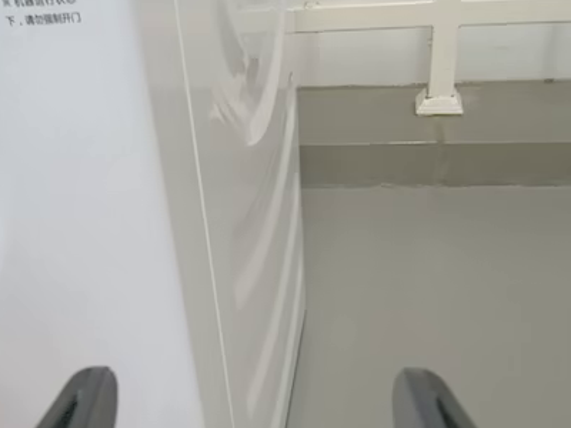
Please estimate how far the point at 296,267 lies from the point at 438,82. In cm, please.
In the real scene, the point at 296,267 and the point at 438,82 are separated by 50.6cm, point to point.
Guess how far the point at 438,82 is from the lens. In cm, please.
From where the picture was taken, the point at 438,82 is about 107.5cm away.
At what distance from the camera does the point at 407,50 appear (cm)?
The range from the camera to the point at 407,50 is 113.1cm.
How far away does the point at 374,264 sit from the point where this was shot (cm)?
The point at 374,264 appears at a camera distance of 89.3cm.
